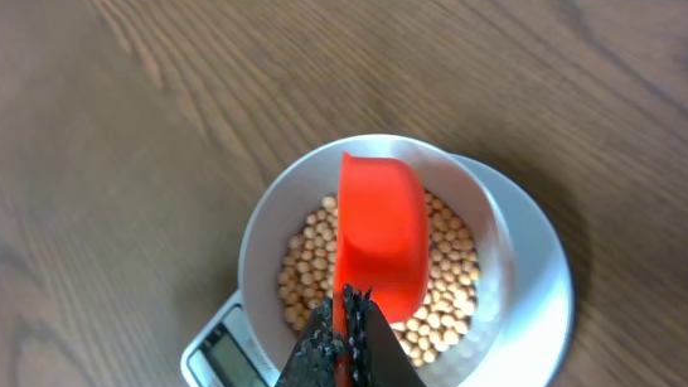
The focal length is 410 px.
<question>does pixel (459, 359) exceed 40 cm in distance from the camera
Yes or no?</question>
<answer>no</answer>
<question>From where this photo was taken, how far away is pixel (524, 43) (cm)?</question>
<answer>around 27.4 cm</answer>
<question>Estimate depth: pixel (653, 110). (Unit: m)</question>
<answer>around 0.242 m</answer>
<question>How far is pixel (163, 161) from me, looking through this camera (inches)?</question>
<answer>around 12.9 in</answer>
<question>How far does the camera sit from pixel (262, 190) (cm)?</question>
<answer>around 29.5 cm</answer>
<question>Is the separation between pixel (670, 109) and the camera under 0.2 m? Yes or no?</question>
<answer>no</answer>
